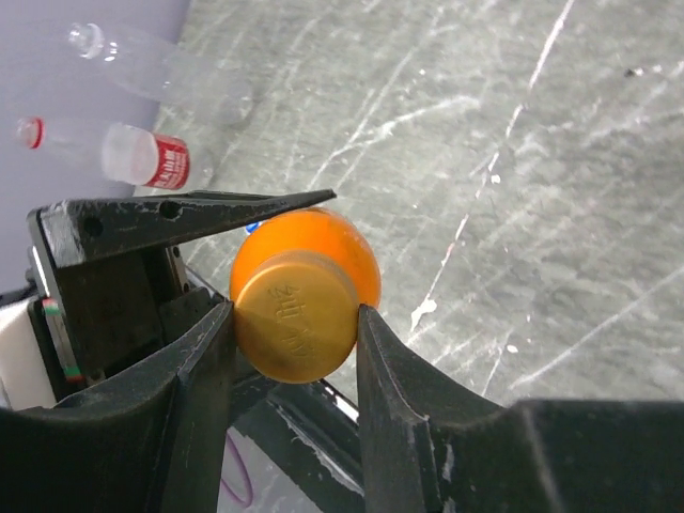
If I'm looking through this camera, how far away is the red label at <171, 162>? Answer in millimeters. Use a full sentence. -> From the viewpoint of this photo, the red label at <171, 162> is 545mm away.
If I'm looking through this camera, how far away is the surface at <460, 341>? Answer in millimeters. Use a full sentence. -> From the viewpoint of this photo, the surface at <460, 341> is 415mm away.
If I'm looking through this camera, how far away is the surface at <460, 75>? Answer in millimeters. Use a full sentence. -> From the viewpoint of this photo, the surface at <460, 75> is 422mm away.
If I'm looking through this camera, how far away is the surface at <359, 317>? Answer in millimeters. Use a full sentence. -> From the viewpoint of this photo, the surface at <359, 317> is 129mm away.
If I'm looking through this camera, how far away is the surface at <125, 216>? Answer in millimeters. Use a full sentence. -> From the viewpoint of this photo, the surface at <125, 216> is 164mm away.
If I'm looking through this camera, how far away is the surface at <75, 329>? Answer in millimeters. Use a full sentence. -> From the viewpoint of this photo, the surface at <75, 329> is 154mm away.
